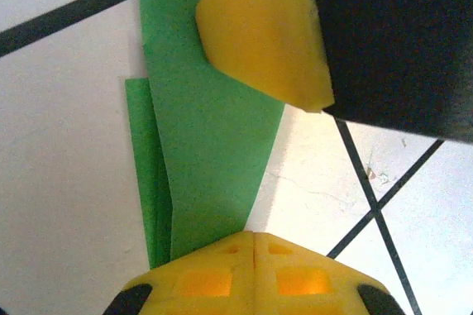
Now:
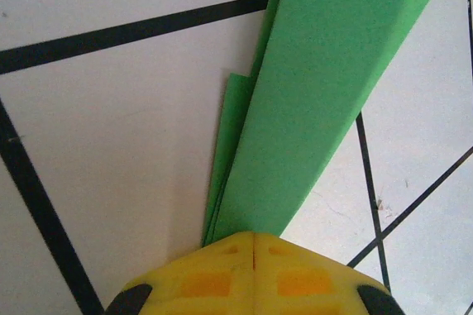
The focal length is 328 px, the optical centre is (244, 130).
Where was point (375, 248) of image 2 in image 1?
[372, 220]
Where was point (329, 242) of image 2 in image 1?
[310, 226]
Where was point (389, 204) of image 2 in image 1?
[383, 170]
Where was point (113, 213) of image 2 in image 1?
[26, 248]
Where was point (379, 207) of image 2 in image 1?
[369, 176]
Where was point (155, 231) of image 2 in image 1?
[84, 256]
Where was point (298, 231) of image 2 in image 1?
[267, 222]
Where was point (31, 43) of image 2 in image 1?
out of view
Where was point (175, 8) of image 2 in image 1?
[44, 6]
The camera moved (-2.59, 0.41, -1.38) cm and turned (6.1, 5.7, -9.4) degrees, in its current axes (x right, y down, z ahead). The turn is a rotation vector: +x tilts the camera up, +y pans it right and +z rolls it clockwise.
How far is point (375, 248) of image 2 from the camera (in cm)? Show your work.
Match in image 1: (372, 220)
Lens distortion: small
Corrected for the turn = (372, 220) rotated by (-6.1, -5.7, 9.4) degrees = (321, 273)
Parallax in x = 321 - 375 = -54 px
Pixels from centre = 321 - 244 = 77 px
Depth = (focal length · move right - pixels from centre · move ahead) / parallax = (328 · (-2.59) - 77 · (-1.38)) / (-54) = (-849.52 - (-106.26)) / (-54) = -743.26 / (-54) = 13.8 cm
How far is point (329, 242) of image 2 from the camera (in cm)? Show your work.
Match in image 1: (310, 226)
Lens distortion: small
Corrected for the turn = (310, 226) rotated by (-6.1, -5.7, 9.4) degrees = (259, 271)
Parallax in x = 259 - 329 = -70 px
Pixels from centre = 259 - 244 = 15 px
Depth = (focal length · move right - pixels from centre · move ahead) / parallax = (328 · (-2.59) - 15 · (-1.38)) / (-70) = (-849.52 - (-20.7)) / (-70) = -828.82 / (-70) = 11.8 cm
